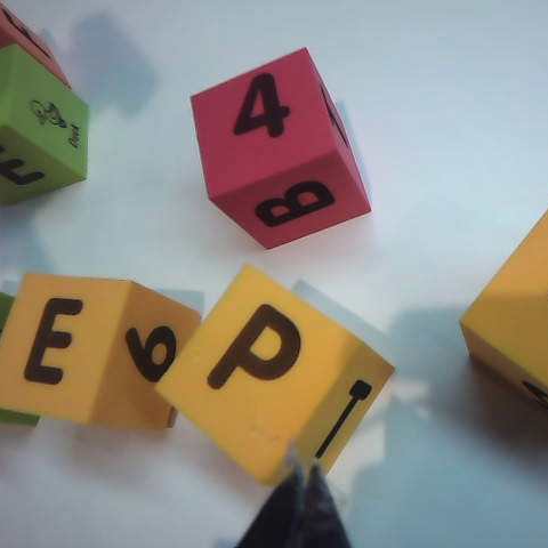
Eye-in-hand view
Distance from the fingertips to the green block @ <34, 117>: 24.1cm.
